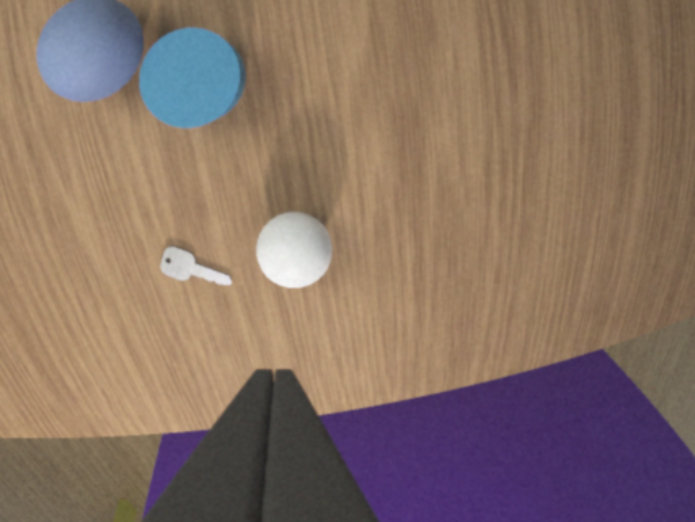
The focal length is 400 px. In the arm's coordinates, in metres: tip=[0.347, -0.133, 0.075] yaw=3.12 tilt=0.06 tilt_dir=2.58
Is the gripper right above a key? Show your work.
Key: pixel (188, 266)
Going straight down, the gripper lands at: (276, 256)
Error right in the picture ≈ -0.057 m
Error up in the picture ≈ -0.021 m
Picture right, in the arm's axes = (cos(yaw), sin(yaw)) = (cos(3.12), sin(3.12)) = (-1.000, 0.022)
Picture up, in the arm's axes = (-sin(yaw), cos(yaw)) = (-0.022, -1.000)
Move = error right × picture right + error up × picture up = -0.057 × (-1.000, 0.022) + (-0.021) × (-0.022, -1.000) = (0.057, 0.020) m
New position = tip + move = (0.347, -0.133) + (0.057, 0.020) = (0.404, -0.113) m
Distance to move = √(0.057² + 0.020²) = 0.060 m
Lined up (within 0.02 m)? 0.060 ≥ 0.02, so no
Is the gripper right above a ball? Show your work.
Ball: pixel (294, 250)
Going straight down, the gripper lands at: (276, 256)
Error right in the picture ≈ 0.010 m
Error up in the picture ≈ 0.003 m
Picture right, in the arm's axes = (cos(yaw), sin(yaw)) = (cos(3.12), sin(3.12)) = (-1.000, 0.022)
Picture up, in the arm's axes = (-sin(yaw), cos(yaw)) = (-0.022, -1.000)
Move = error right × picture right + error up × picture up = 0.010 × (-1.000, 0.022) + 0.003 × (-0.022, -1.000) = (-0.010, -0.003) m
New position = tip + move = (0.347, -0.133) + (-0.010, -0.003) = (0.337, -0.136) m
Distance to move = √((-0.010)² + (-0.003)²) = 0.010 m
Lined up (within 0.02 m)? 0.010 < 0.02, so yes
